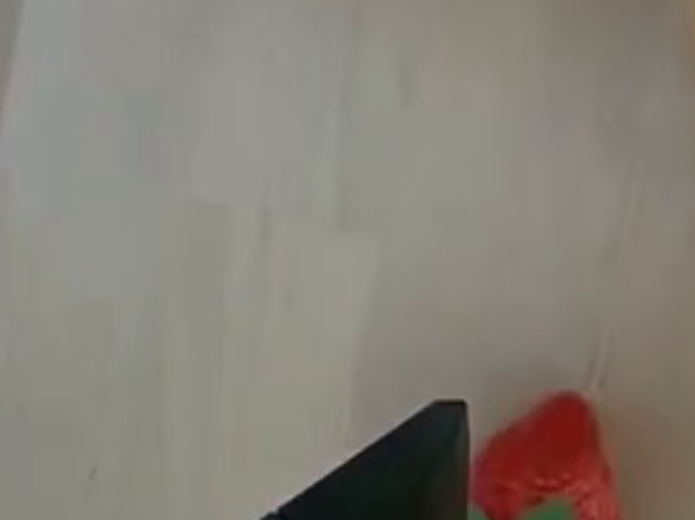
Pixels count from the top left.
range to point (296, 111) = 19.0 cm
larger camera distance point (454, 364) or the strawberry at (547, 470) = Point (454, 364)
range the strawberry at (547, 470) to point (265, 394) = 6.3 cm
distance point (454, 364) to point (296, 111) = 6.0 cm
